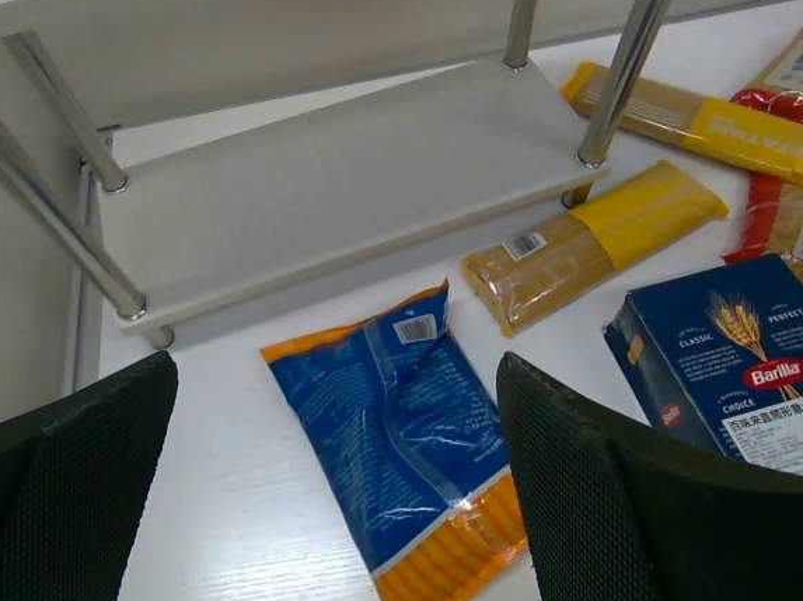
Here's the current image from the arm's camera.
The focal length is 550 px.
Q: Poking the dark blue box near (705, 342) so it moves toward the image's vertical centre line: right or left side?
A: right
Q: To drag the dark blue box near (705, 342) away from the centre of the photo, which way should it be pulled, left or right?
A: right
